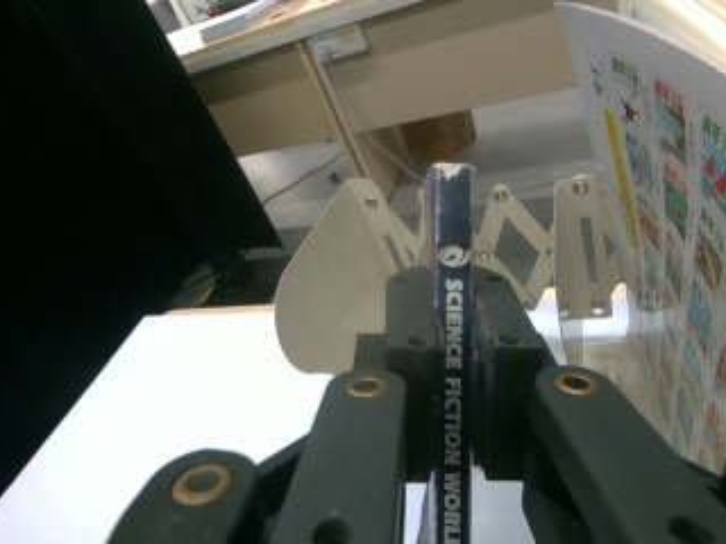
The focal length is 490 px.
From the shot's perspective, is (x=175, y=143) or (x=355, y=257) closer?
(x=355, y=257)

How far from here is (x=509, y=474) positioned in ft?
0.26

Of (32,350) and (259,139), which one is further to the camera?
(259,139)

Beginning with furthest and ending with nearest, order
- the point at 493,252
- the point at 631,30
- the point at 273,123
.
1. the point at 273,123
2. the point at 493,252
3. the point at 631,30

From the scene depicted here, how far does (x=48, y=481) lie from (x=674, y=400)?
22.30 inches

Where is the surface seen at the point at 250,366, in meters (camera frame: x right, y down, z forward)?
(-0.116, 0.099, 0.525)

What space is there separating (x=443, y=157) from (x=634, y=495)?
2.05 metres

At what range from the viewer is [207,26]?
1752mm

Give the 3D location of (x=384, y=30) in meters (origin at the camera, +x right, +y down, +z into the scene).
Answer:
(0.066, -0.718, 1.460)

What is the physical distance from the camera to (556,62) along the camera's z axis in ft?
4.50

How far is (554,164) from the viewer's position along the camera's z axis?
1.75 meters

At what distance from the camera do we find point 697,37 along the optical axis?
148mm

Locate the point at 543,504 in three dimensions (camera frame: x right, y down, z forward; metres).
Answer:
(0.026, 0.034, 0.070)

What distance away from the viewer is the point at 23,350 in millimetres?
1289

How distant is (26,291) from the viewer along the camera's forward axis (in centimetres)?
130.7

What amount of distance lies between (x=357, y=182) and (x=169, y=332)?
38.5 centimetres

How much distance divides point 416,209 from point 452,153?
0.38m

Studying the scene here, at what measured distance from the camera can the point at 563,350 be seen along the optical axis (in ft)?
1.26

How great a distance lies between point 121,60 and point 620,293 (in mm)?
1407

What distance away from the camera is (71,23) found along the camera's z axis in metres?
1.31

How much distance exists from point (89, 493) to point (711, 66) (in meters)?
0.57

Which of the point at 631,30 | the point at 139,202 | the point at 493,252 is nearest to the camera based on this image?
the point at 631,30

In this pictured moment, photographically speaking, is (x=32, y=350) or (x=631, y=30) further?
(x=32, y=350)
